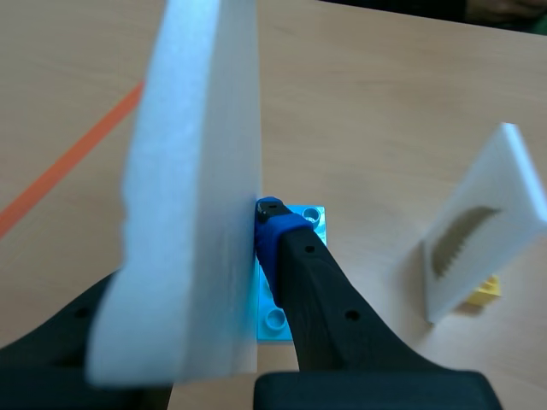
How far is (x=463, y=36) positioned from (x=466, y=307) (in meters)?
0.362

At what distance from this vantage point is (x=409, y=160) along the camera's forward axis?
29.8 cm

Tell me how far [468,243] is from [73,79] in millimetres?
435

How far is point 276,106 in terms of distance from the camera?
13.72 inches

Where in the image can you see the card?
(192,206)

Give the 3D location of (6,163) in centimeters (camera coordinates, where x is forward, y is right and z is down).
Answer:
(30.8, -25.5, -3.7)

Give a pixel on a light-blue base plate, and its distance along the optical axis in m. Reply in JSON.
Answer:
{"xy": [273, 319], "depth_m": 0.140}

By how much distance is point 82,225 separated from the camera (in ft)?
0.873

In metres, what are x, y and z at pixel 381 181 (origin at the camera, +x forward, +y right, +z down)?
(0.285, 0.087, -0.019)

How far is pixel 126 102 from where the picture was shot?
0.359 meters

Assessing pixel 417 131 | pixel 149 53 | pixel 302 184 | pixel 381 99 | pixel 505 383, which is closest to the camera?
pixel 505 383

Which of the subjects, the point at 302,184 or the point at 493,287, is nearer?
the point at 493,287

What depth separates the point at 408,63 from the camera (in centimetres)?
38.6

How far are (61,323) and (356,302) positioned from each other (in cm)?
6.0

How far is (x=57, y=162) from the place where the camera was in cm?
30.7

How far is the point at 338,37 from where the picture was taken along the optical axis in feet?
1.400

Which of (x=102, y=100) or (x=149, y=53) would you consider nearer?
(x=102, y=100)

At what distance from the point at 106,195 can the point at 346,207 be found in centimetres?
20.3

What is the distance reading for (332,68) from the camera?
1.265 ft
